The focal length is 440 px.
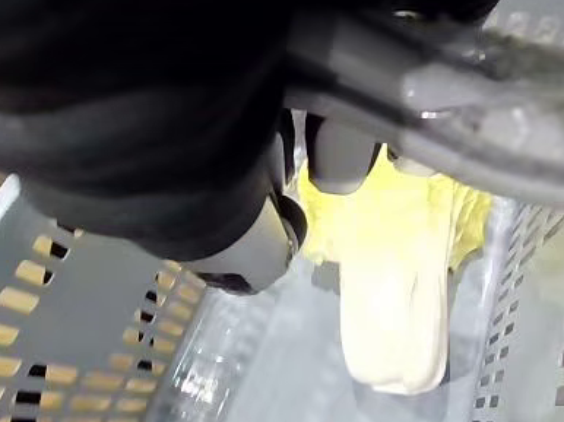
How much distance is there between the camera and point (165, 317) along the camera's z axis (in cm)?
35.0

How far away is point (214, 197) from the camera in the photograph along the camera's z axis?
7.2 centimetres

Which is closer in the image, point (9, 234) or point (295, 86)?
point (295, 86)

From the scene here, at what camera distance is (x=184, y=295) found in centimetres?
36.1

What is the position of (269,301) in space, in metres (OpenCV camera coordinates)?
(-0.010, 0.074, 0.367)

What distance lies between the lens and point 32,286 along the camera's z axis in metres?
0.233

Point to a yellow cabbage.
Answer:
(395,282)

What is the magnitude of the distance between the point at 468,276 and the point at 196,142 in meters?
0.311

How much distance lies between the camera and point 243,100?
0.059 m

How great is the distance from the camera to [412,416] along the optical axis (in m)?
0.311

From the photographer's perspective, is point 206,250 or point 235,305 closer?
point 206,250

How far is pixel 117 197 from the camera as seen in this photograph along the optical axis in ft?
0.219

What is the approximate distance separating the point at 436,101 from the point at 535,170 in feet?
0.055

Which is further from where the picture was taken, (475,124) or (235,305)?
(235,305)

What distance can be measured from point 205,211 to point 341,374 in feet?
0.960

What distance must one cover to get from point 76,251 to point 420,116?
235 mm

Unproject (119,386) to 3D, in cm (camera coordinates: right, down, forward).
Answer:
(-11.8, 12.7, 32.6)

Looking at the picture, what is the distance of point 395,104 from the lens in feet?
0.219
